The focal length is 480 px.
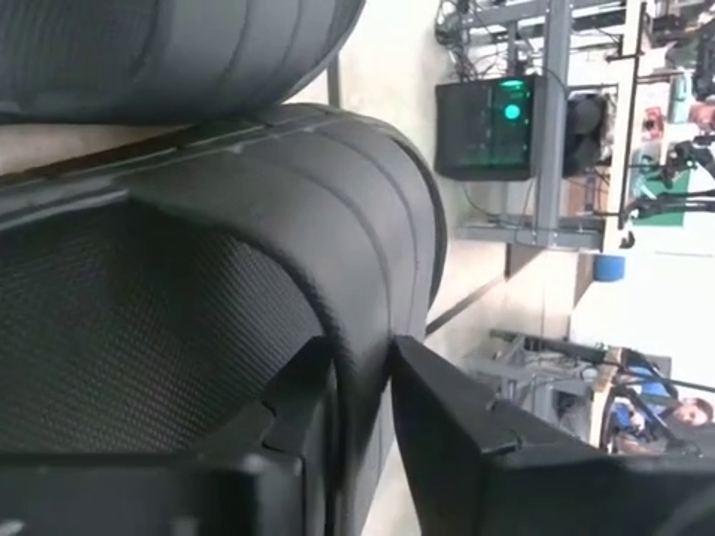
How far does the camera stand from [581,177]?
2726 millimetres

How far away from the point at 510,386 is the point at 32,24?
3537 mm

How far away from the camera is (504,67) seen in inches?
105.94

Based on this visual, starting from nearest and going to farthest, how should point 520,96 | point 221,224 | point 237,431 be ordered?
point 237,431
point 221,224
point 520,96

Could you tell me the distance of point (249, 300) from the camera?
157 mm

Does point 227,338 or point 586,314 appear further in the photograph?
point 586,314

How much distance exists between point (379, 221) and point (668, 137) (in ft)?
9.853

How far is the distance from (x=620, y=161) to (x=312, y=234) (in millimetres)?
2656

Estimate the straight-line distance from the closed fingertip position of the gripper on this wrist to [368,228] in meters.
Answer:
0.028

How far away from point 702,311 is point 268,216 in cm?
592.7

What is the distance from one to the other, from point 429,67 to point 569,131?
2.910 ft

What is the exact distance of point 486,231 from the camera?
2.894m

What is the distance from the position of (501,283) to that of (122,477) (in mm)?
3971

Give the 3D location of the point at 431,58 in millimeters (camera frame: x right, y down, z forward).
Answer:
(366, -1055, 2487)

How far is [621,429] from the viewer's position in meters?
3.191

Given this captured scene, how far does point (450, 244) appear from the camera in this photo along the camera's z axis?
2943 mm

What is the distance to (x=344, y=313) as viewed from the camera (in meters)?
0.090

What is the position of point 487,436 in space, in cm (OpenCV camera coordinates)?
(1.7, 2.2, 6.4)

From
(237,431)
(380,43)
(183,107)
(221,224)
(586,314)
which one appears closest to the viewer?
(237,431)

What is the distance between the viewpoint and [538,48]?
102.74 inches

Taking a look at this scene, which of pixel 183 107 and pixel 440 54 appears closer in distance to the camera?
pixel 183 107

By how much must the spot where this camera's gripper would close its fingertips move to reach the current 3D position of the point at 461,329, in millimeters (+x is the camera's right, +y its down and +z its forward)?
(667, 385, 3129)

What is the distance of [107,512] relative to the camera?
3.5 centimetres

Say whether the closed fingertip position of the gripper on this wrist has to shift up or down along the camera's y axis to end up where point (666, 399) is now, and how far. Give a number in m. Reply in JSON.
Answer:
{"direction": "down", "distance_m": 0.826}

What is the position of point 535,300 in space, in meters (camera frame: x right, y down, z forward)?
(1.655, 0.301, 4.701)

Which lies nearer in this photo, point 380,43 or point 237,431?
point 237,431

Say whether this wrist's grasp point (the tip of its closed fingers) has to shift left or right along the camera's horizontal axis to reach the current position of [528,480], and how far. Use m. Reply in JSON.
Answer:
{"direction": "right", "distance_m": 0.017}
